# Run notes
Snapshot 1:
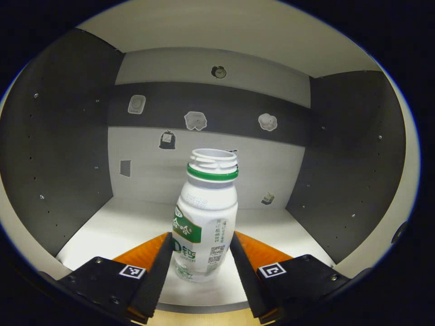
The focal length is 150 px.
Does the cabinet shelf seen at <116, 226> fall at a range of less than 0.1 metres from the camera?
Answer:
No
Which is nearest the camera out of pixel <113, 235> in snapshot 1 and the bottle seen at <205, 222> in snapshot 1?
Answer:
bottle seen at <205, 222> in snapshot 1
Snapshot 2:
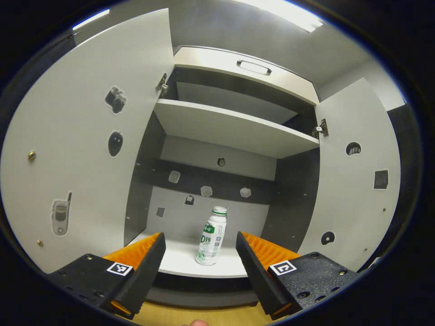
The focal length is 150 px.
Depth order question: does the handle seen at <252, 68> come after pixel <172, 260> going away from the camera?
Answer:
Yes
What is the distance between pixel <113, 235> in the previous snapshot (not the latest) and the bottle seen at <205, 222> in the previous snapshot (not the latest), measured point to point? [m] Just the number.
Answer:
0.229
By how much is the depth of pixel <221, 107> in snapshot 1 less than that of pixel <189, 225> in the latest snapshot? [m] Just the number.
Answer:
0.240
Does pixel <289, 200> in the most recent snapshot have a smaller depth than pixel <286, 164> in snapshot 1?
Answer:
No
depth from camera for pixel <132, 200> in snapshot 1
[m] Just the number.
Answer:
0.315
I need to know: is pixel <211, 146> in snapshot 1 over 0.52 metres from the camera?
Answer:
No
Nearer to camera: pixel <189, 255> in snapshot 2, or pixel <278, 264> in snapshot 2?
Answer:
pixel <278, 264> in snapshot 2
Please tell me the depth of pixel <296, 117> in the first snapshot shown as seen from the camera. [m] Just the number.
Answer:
0.304
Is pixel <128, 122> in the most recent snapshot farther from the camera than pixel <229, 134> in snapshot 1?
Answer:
No
